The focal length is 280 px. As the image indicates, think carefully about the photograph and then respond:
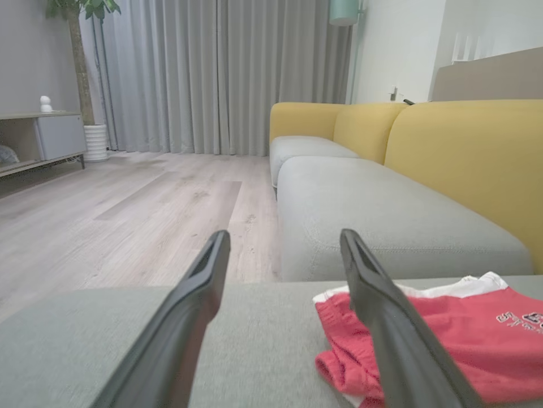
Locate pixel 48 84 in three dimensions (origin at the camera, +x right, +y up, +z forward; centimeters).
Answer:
(-201.3, 108.4, 254.4)

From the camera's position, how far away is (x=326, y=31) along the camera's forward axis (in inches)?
127.44

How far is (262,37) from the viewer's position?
10.635ft

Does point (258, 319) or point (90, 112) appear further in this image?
point (90, 112)

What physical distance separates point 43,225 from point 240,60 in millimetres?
2728

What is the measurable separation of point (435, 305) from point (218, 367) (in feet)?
0.81

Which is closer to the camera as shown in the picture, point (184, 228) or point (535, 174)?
point (535, 174)

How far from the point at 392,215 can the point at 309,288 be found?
0.41m

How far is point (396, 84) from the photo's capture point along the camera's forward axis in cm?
209.7

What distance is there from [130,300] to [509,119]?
105.0cm

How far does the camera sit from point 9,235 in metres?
1.28

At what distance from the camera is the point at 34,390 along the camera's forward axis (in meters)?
0.22

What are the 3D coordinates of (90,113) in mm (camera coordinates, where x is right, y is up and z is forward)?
(-1808, 901, 2825)

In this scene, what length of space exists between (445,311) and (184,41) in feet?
12.26

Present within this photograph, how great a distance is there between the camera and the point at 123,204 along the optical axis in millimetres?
1726

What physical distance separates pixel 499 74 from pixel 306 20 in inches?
103.32

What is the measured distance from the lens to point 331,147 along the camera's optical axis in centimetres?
205.4

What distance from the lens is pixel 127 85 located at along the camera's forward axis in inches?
131.95

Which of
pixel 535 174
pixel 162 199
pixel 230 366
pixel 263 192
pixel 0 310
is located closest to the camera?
pixel 230 366

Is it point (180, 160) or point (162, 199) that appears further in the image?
point (180, 160)

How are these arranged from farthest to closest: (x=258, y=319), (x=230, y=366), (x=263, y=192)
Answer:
(x=263, y=192) → (x=258, y=319) → (x=230, y=366)

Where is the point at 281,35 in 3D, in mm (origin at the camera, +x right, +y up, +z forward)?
(116, 1937, 3243)

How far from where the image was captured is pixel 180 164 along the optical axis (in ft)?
9.68
